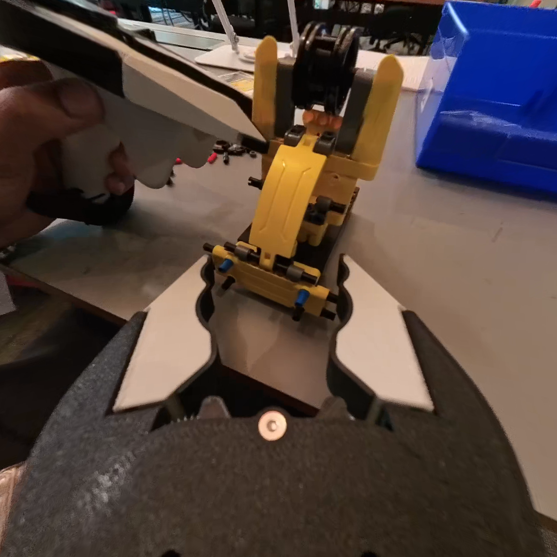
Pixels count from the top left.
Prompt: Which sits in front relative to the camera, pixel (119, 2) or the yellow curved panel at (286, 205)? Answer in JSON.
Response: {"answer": "yellow curved panel at (286, 205)"}

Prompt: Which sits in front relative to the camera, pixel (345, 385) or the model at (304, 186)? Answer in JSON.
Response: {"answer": "pixel (345, 385)"}

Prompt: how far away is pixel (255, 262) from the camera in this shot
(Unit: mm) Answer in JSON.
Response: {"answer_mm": 134}

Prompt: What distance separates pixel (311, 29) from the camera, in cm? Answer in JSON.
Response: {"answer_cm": 9.4}

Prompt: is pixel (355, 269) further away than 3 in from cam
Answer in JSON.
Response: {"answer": true}

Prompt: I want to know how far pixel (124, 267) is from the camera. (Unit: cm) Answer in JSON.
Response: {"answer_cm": 17.0}

